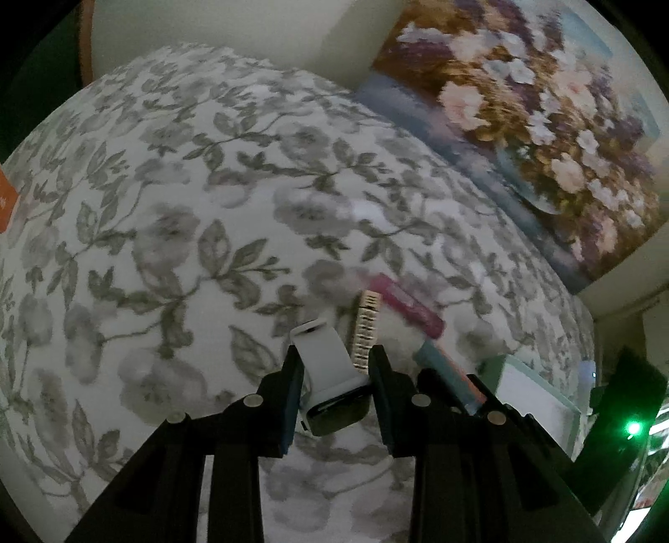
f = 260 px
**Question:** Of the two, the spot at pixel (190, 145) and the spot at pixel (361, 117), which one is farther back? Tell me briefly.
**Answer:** Probably the spot at pixel (361, 117).

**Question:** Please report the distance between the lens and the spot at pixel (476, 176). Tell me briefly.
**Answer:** Its depth is about 347 mm.

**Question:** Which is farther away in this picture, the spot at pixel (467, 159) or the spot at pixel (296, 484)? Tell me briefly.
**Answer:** The spot at pixel (467, 159) lies farther out.

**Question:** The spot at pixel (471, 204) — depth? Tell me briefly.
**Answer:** About 327 mm from the camera.

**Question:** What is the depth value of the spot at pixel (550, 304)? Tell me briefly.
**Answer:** Somewhere near 328 mm.

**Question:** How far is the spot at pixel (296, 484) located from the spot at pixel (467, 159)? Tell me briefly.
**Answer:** About 464 mm, straight-line.

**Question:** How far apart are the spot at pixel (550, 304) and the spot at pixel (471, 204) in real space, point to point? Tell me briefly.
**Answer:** Close to 231 mm.

